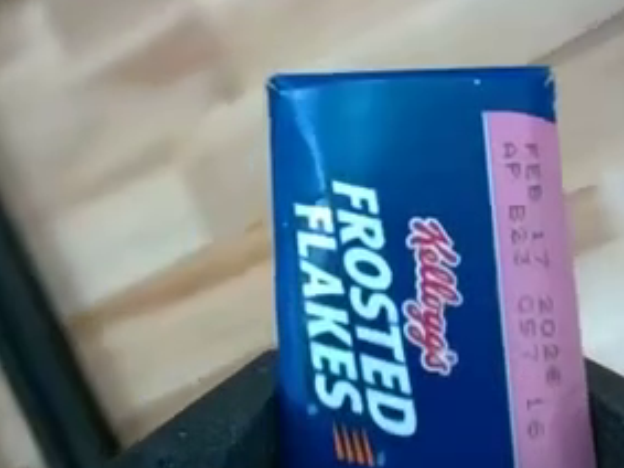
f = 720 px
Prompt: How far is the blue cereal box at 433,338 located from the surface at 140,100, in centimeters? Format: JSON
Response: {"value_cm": 22.0}

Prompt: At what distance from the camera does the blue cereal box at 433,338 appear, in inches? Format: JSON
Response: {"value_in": 3.3}

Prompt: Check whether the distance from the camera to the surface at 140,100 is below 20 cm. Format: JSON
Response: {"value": false}

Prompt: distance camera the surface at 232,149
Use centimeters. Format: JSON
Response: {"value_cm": 27.3}

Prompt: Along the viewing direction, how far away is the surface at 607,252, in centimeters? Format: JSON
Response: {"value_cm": 25.2}

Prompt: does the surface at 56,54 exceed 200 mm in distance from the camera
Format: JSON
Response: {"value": true}

